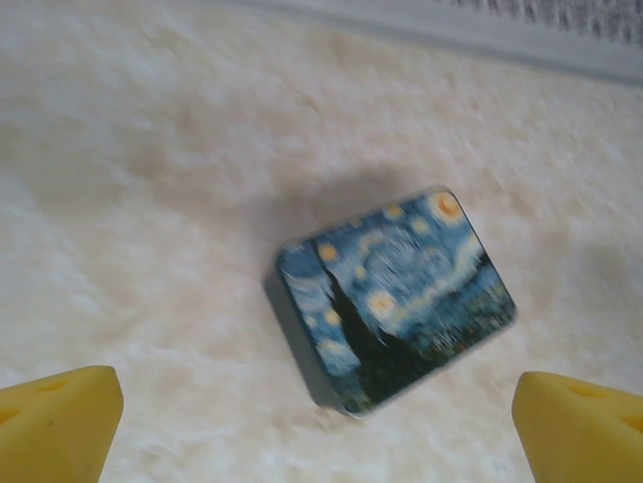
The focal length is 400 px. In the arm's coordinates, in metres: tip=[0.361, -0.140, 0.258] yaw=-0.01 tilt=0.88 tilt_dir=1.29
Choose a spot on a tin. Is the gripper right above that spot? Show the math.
Tin: at (397, 297)
Going straight down, the gripper lands at: (222, 400)
Gap right in the image ~ 0.115 m
Gap up in the image ~ 0.072 m
Image right, in the arm's axes = (cos(yaw), sin(yaw)) = (cos(-0.01), sin(-0.01)) = (1.000, -0.010)
Image up, in the arm's axes = (-sin(yaw), cos(yaw)) = (0.010, 1.000)
Move = gap right * image right + gap up * image up = 0.115 * (1.000, -0.010) + 0.072 * (0.010, 1.000) = (0.116, 0.071) m
Goal = tip + move = (0.361, -0.140) + (0.116, 0.071) = (0.477, -0.069) m
Distance to move = sqrt(0.116**2 + 0.071**2) = 0.136 m
Lined up (within 0.02 m)? 0.136 >= 0.02, so no
